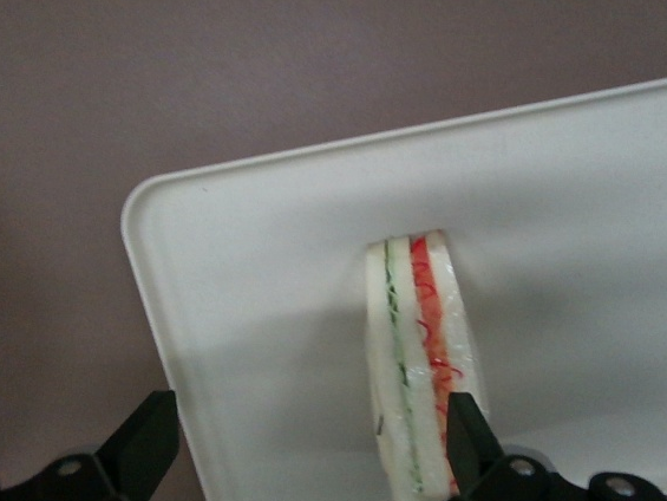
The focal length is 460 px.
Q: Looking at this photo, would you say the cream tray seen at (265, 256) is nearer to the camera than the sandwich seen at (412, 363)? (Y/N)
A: N
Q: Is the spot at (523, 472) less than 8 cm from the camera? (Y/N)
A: N
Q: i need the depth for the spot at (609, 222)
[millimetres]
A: Estimated at 264 mm.
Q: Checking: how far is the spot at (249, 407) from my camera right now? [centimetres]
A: The spot at (249, 407) sits about 31.6 cm away.
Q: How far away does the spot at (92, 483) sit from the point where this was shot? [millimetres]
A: Approximately 102 mm.
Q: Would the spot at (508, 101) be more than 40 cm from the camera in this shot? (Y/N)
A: N
